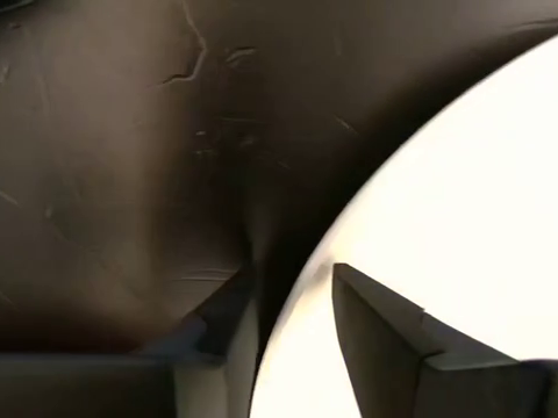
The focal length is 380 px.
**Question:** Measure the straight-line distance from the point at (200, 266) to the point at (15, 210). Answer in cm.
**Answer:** About 5.1 cm.

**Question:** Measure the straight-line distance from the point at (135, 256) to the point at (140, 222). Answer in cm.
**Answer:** About 1.0 cm.

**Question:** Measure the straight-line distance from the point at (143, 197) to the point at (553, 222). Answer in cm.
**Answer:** About 11.7 cm.

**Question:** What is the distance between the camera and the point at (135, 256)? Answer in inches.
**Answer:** I'd estimate 4.1 in.

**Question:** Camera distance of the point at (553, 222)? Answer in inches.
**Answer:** Close to 4.4 in.

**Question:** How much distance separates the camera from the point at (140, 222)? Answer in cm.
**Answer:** The camera is 10.2 cm from the point at (140, 222).

